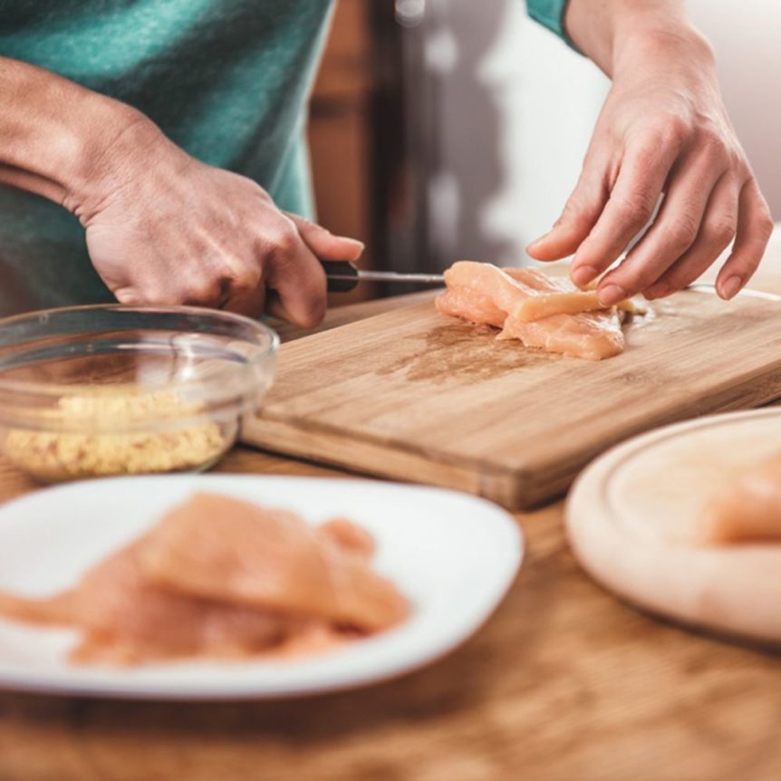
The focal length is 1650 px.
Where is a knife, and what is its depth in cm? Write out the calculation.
Location: (355, 274)
Opposite edges: (325, 274), (444, 279)
Apparent span = √((444 - 325)² + (279 - 274)²) = 119 px
True span ≈ 7.9 cm
Depth = focal length · true span / apparent span = 1650 · 7.9 / 119 = 109.5 cm
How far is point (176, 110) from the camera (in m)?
1.199
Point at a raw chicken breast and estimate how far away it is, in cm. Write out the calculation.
Location: (267, 564)
Opposite edges: (151, 532), (407, 604)
Apparent span = √((407 - 151)² + (604 - 532)²) = 266 px
True span ≈ 11.0 cm
Depth = focal length · true span / apparent span = 1650 · 11.0 / 266 = 68.2 cm
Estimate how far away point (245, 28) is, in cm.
119.3
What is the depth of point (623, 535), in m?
0.743
